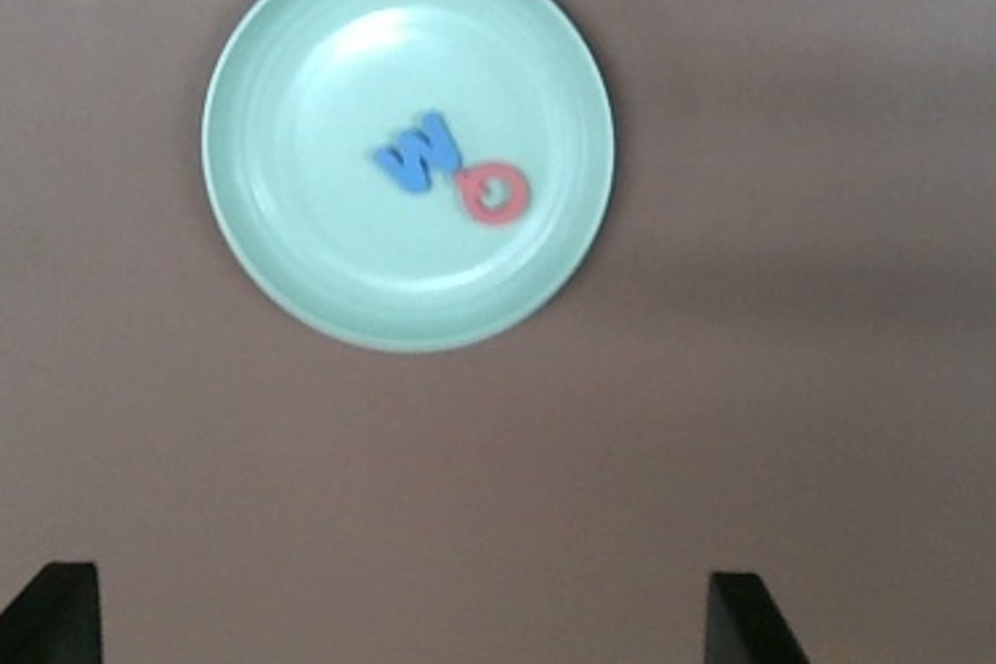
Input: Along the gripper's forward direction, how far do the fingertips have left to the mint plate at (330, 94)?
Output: About 0.357 m
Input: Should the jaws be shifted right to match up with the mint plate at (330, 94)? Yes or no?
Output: No
